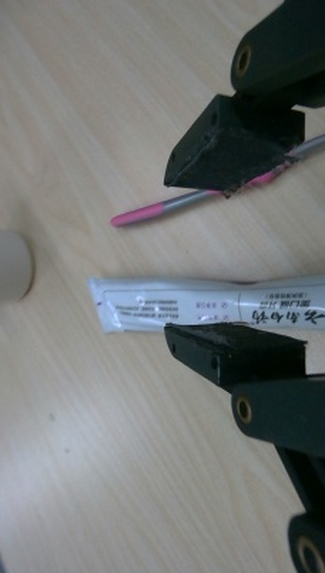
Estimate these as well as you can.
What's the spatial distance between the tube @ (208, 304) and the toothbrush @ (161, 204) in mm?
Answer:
I'd say 76 mm.
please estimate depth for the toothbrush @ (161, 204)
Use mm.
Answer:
It's roughly 199 mm from the lens.
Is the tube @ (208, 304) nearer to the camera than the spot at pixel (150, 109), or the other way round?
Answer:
The tube @ (208, 304).
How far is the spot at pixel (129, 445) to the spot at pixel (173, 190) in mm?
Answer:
About 188 mm.
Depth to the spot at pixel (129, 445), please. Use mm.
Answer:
Approximately 234 mm.
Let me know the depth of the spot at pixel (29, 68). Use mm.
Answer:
Roughly 278 mm from the viewpoint.
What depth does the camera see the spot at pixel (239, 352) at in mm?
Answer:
The camera is 72 mm from the spot at pixel (239, 352).
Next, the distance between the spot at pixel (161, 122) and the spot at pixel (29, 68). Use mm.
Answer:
About 167 mm, straight-line.
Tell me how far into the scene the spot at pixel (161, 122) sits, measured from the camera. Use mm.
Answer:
Its depth is about 204 mm.
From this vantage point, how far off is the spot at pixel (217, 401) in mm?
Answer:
Depth: 192 mm.
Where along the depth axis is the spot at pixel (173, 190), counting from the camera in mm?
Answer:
Estimated at 202 mm.
